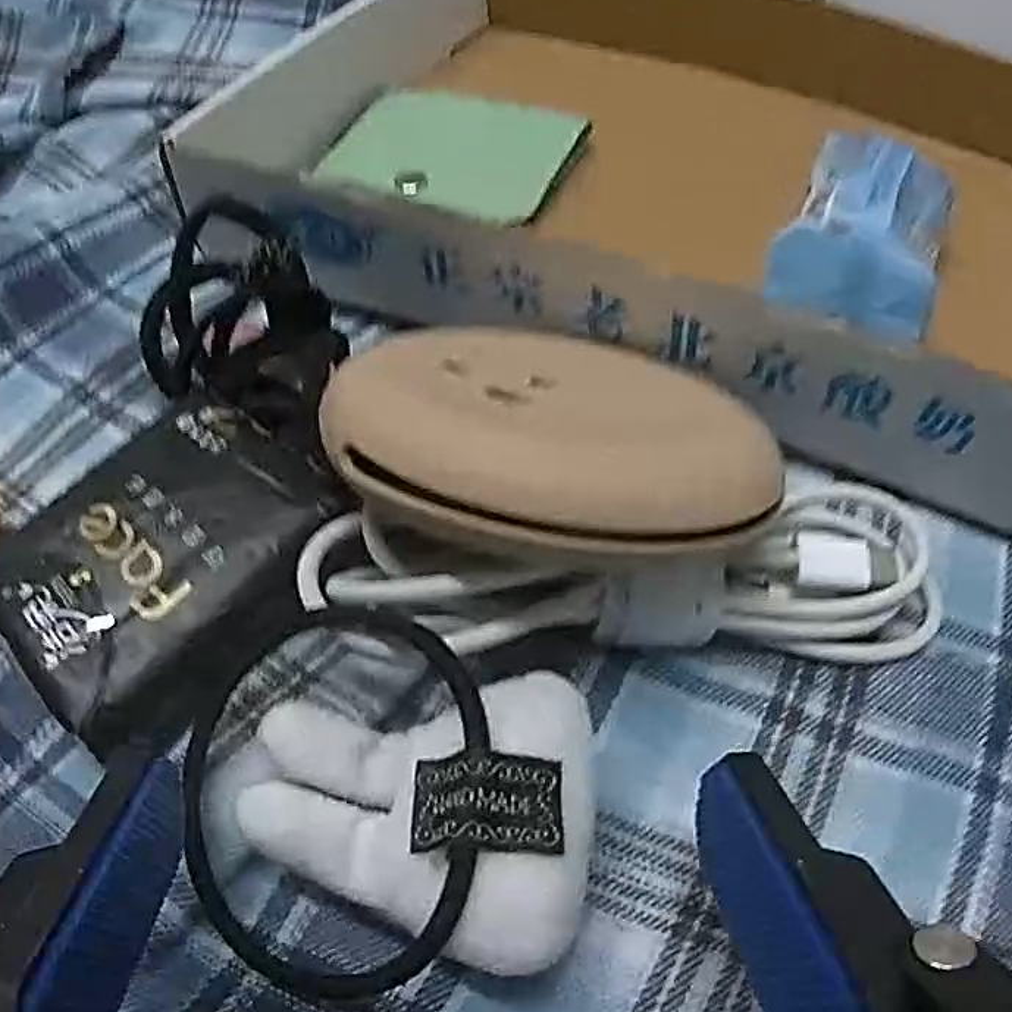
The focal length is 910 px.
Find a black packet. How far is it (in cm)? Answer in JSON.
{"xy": [178, 544], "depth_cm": 15.3}
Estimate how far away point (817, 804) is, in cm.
13.8
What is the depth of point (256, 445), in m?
0.166
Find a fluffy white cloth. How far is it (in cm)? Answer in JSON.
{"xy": [316, 795], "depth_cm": 12.8}
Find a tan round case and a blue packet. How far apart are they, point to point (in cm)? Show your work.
Tan round case: pixel (488, 438), depth ≈ 13.6 cm
Blue packet: pixel (855, 259), depth ≈ 18.6 cm
Gap in the image plane ≈ 10.2 cm
Depth gap = 18.6 - 13.6 = 5.0 cm
Straight-line distance = √(gap in the image plane² + depth gap²) = √(10.2² + 5.0²) = 11.4 cm
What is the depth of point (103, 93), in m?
0.290
